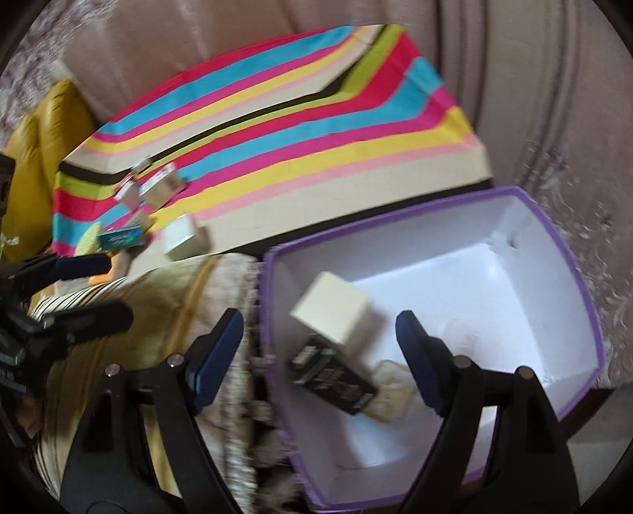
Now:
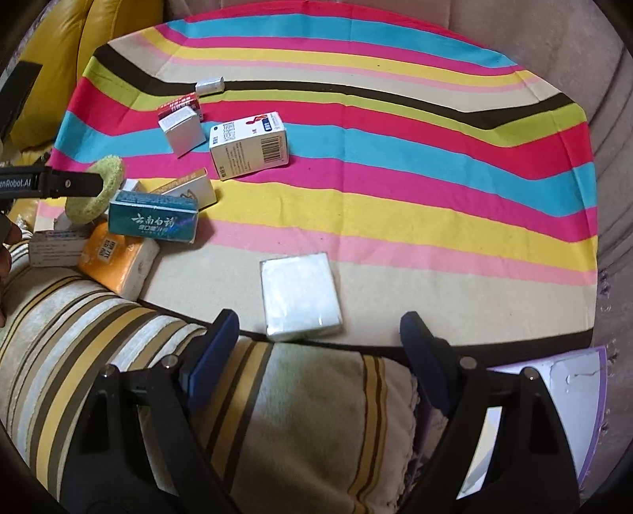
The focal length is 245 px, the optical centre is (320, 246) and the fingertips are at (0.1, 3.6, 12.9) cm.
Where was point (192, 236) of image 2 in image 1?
[141, 240]
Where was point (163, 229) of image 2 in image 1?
[126, 240]
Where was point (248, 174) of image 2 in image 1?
[167, 202]
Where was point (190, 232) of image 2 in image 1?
[139, 238]
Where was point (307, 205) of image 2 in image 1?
[195, 201]
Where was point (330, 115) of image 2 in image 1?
[211, 148]
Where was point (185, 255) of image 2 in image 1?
[142, 253]
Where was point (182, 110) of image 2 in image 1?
[125, 185]
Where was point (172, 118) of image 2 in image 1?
[121, 192]
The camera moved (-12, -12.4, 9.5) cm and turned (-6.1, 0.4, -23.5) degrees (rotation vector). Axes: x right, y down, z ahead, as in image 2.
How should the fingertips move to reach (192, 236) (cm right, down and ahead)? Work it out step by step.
In image 1: (141, 240)
Lens distortion: too large to triangulate
Depth by eye ≈ 16.2 cm
Right of the camera ≈ -9.4 cm
Down from the camera ≈ -0.8 cm
Offset = (right, down, depth) - fingertips = (-9.4, -0.8, 16.2) - (0.1, 3.6, 12.9) = (-9.5, -4.4, 3.3) cm
Between the fingers? no
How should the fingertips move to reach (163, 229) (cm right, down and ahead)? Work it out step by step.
In image 1: (126, 240)
Lens distortion: too large to triangulate
Depth by eye ≈ 14.6 cm
Right of the camera ≈ -11.0 cm
Down from the camera ≈ -1.2 cm
Offset = (right, down, depth) - fingertips = (-11.0, -1.2, 14.6) - (0.1, 3.6, 12.9) = (-11.1, -4.8, 1.7) cm
Between the fingers? no
